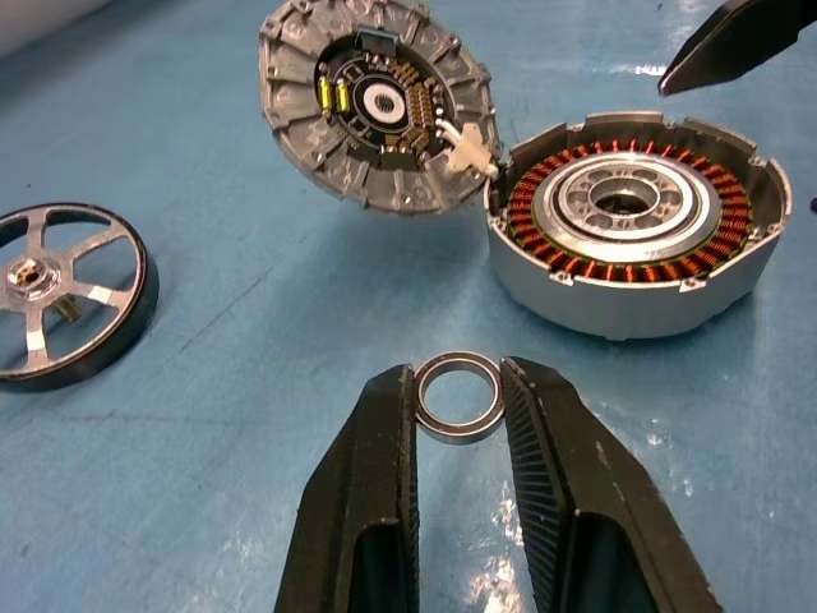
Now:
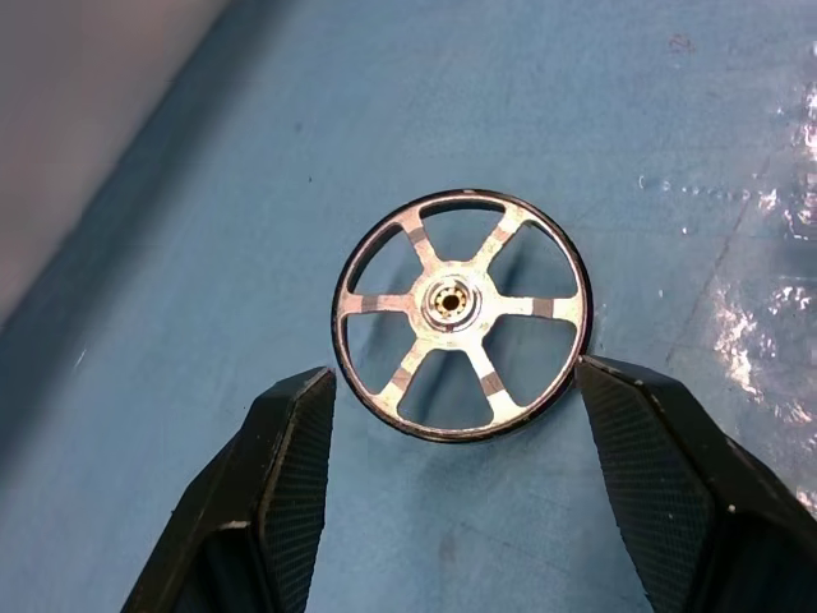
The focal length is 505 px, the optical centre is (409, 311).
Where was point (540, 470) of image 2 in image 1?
[57, 420]
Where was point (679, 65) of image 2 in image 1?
hidden
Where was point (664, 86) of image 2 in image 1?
[286, 172]
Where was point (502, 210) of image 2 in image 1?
[108, 224]
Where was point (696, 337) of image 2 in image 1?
[208, 336]
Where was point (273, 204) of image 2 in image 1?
out of view
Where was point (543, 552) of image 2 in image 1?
[24, 482]
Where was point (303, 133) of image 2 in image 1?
[40, 143]
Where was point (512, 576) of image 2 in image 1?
out of view
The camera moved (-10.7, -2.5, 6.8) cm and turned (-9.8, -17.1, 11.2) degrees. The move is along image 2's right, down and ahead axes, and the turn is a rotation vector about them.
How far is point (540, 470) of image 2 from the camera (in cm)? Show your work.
In image 1: (57, 420)
Lens distortion: small
Corrected for the turn = (57, 420) rotated by (9.8, 17.1, -11.2) degrees = (267, 366)
Parallax in x = 267 - 540 = -273 px
Pixels from centre = 267 - 409 = -142 px
Depth = (focal length * move right - pixels from centre * move ahead) / parallax = (505 * (-10.7) - (-142) * 6.8) / (-273) = (-5403.5 - (-965.6)) / (-273) = -4437.9 / (-273) = 16.3 cm
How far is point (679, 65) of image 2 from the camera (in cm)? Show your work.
In image 1: hidden, so can't triangulate
Depth ~ 20.1 cm
